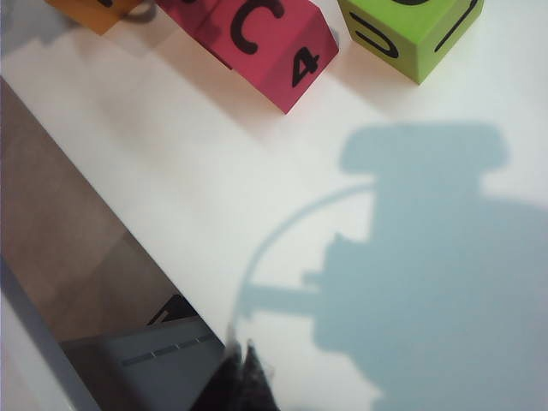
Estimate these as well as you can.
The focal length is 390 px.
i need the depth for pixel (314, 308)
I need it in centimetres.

23.6 cm

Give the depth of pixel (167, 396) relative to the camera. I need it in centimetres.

53.9 cm

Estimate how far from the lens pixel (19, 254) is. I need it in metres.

1.398 m

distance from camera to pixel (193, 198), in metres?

0.271 m

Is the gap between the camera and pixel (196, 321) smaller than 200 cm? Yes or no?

yes

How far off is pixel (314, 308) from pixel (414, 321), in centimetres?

5.7 cm

